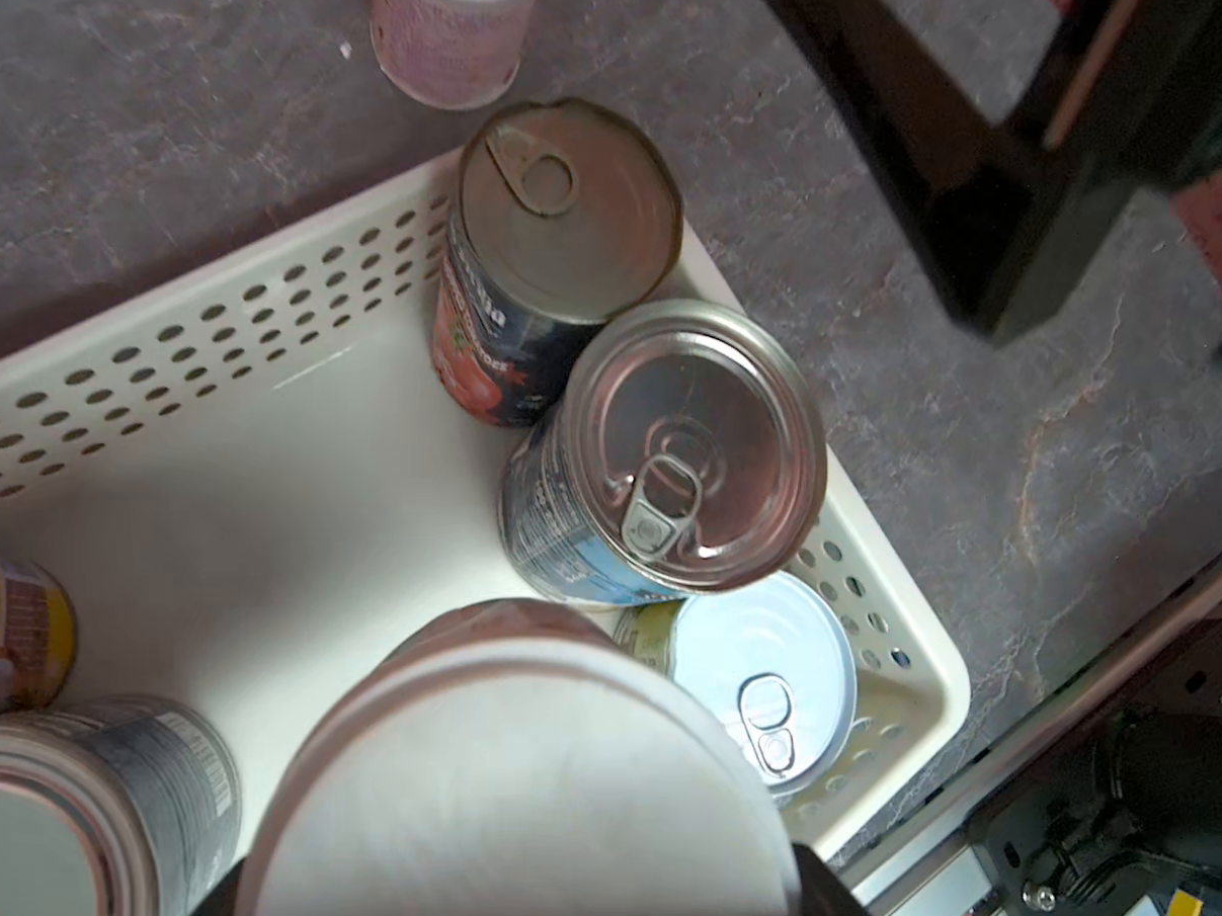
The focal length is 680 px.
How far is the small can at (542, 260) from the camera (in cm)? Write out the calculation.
Physical size ≈ 6.1 cm
Edge pixels: (458, 183), (608, 320)
Size in the image = √((608 − 458)² + (320 − 183)²) = 203 px
Distance = focal length × physical size / size in the image = 680 × 6.1 / 203 = 20.4 cm
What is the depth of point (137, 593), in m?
0.265
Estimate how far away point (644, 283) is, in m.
0.218
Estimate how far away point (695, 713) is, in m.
0.081
